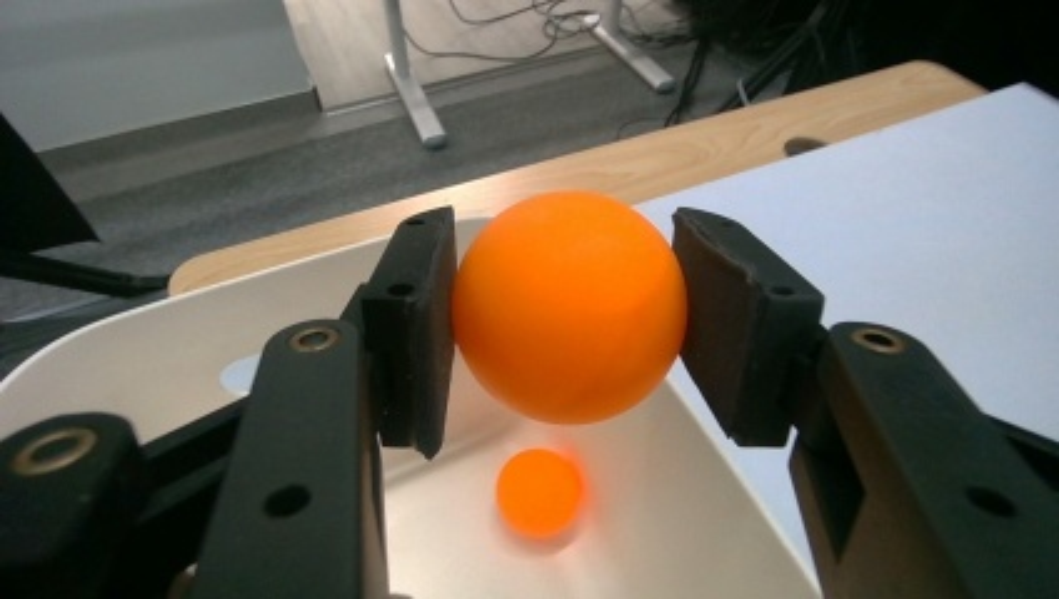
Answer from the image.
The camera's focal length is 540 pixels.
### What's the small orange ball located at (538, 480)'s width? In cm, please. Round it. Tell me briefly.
I'd estimate 4 centimeters.

